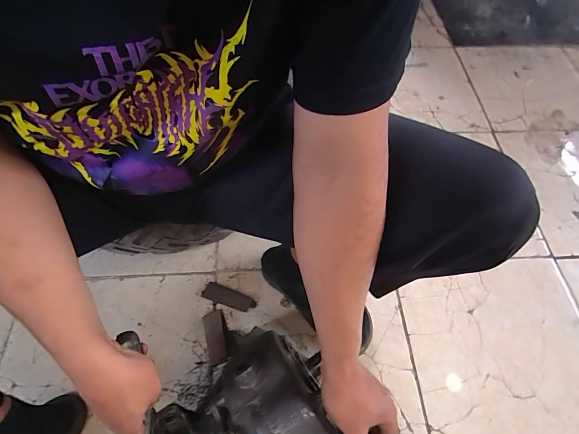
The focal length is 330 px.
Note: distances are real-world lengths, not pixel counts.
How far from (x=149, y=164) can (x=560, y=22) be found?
57.12 inches

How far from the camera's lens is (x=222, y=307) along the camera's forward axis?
0.692 metres

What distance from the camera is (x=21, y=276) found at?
294mm

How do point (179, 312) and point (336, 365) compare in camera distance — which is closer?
point (336, 365)

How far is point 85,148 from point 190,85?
113 mm

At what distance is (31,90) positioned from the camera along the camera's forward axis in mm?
209

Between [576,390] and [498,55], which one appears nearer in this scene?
[576,390]

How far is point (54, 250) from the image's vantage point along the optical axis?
1.060 feet

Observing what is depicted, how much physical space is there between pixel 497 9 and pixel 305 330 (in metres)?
1.183

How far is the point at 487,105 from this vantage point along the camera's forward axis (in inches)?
37.39

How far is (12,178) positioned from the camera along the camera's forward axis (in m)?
0.303

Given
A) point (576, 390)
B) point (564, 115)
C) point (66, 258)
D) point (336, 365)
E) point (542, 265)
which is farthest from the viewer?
point (564, 115)

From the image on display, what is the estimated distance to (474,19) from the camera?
1.167 metres

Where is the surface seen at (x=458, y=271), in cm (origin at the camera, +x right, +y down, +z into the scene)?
(18.1, 5.8, 35.0)

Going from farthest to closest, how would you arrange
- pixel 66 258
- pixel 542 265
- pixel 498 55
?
pixel 498 55
pixel 542 265
pixel 66 258

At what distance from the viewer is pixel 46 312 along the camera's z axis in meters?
0.305

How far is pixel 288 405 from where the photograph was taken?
0.403m

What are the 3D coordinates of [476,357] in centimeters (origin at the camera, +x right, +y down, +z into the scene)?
(37.7, 28.4, 66.0)

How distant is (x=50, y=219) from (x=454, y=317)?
73.5 cm

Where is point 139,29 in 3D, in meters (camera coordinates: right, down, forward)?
(-0.094, -0.118, 0.205)

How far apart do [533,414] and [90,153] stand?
83.8 cm

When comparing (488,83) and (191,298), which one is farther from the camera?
(488,83)

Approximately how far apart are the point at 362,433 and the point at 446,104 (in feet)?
2.934
